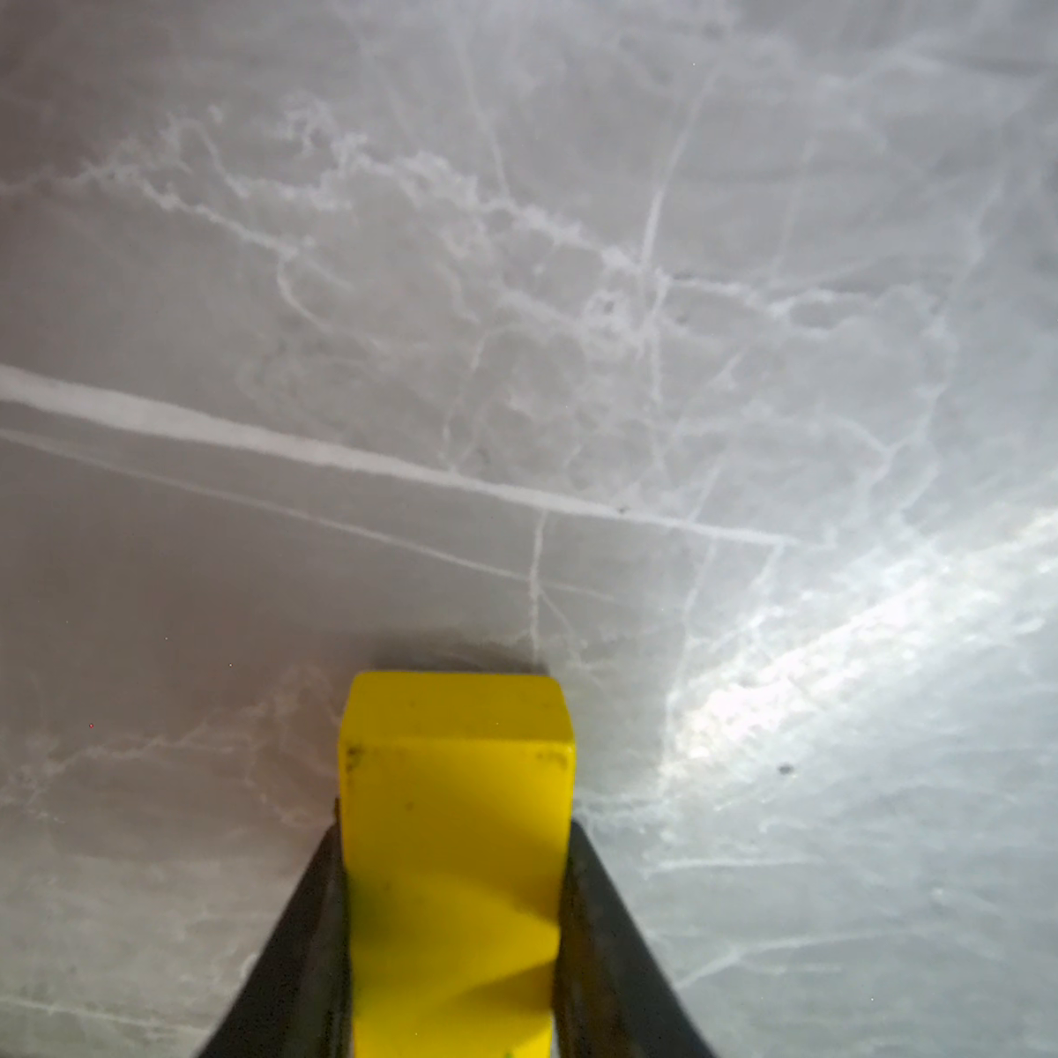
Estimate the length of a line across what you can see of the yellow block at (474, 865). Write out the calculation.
Physical size ≈ 3.0 cm
Opposite edges: (345, 865), (564, 865)
Size in pixels = 564 - 345 = 219 px
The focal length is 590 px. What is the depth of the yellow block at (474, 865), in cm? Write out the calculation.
Distance = focal length * physical size / size in pixels = 590 * 3.0 / 219 = 8.1 cm
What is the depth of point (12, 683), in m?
0.10
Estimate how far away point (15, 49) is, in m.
0.07
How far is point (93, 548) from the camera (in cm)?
9.0
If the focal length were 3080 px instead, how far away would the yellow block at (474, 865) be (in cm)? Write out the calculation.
Distance = focal length * physical size / size in pixels = 3080 * 3.0 / 219 = 42.2 cm
